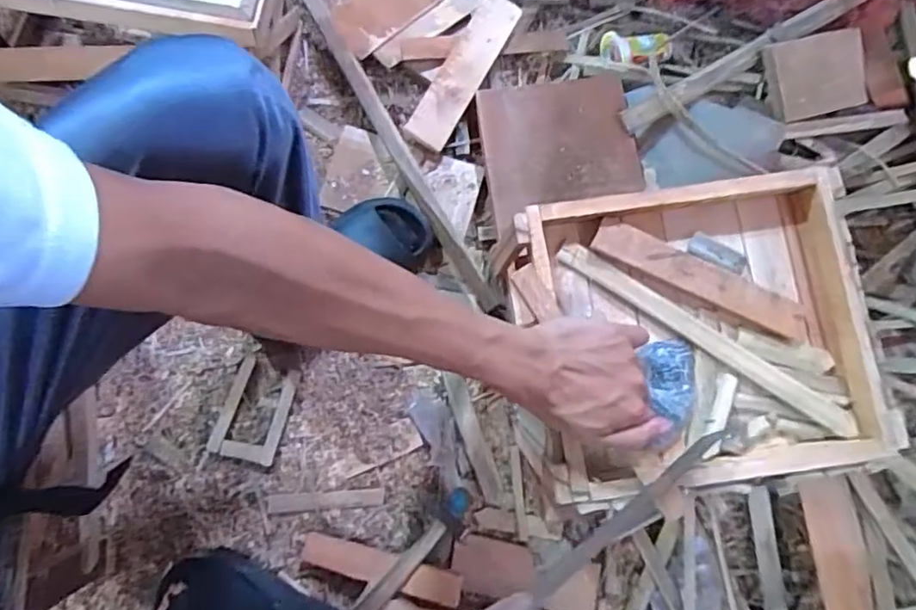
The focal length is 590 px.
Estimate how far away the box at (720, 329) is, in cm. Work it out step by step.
Endpoints: (526, 453), (888, 393)
True size ≈ 29.9 cm
Apparent size = √((888 − 526)² + (453 − 393)²) = 367 px
Depth = focal length × true size / apparent size = 590 × 29.9 / 367 = 48.1 cm
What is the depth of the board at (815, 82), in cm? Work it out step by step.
Endpoints: (766, 87), (864, 64)
True size ≈ 13.5 cm
Apparent size = √((864 − 766)² + (87 − 64)²) = 101 px
Depth = focal length × true size / apparent size = 590 × 13.5 / 101 = 78.9 cm
